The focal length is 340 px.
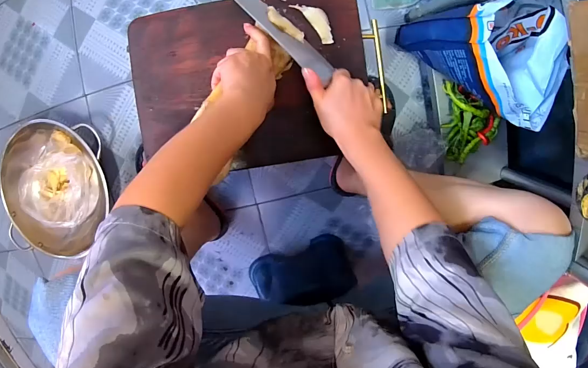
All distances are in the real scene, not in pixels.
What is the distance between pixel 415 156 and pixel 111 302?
599 mm

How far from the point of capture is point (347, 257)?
2.468 ft

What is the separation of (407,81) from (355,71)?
24.2 centimetres

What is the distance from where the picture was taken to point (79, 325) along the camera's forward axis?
176 millimetres

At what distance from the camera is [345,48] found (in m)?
0.464

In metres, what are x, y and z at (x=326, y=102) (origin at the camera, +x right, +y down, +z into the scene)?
(0.043, -0.106, 0.429)

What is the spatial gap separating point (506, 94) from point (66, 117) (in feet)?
2.686

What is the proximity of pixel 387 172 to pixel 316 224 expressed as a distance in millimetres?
363

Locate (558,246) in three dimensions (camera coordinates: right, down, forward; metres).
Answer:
(0.285, 0.073, 0.272)

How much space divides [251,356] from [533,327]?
0.483 metres

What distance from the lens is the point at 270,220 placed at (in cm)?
70.1

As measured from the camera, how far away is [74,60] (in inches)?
21.93

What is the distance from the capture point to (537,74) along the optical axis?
1.176 ft

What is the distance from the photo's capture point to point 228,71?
388 mm

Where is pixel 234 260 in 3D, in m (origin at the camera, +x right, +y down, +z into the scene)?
(-0.130, 0.169, 0.717)

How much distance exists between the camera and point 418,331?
10.53 inches

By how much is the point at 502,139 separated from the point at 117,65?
0.845 metres

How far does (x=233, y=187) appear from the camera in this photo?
68.1cm
